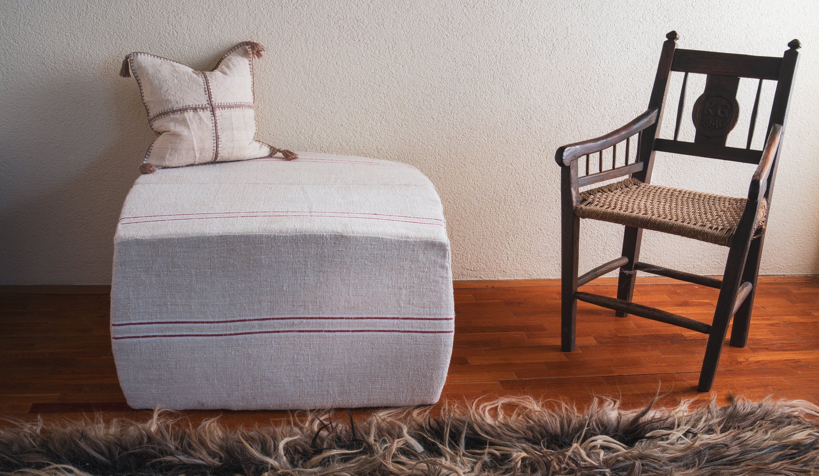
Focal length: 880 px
Report the point-to-point distance between the ottoman located at <282, 287> and the woven rope seat located at <666, 209>. Report lengths in m.
1.18 m
Work out how far the chair front leg located at <568, 256> is from the camera's viewpoint. Report lengths in m.
2.75 m
Depth of the wooden armchair from the viewer, in m?
2.75 m
How far is it from the chair front leg located at <568, 256> over to the wooden armchair located at <676, 200>, in m?
0.38 m
Checking: how far is the point at <250, 377> from the throw pillow located at <200, 109>, in m?
0.89 m
distance camera the ottoman located at <282, 287>
Report lengths in m.
2.36 m
Under 1 m from the camera, the woven rope seat?
no
At what distance from the camera does the throw pillow located at <200, 109> appear, in m?
2.76 m
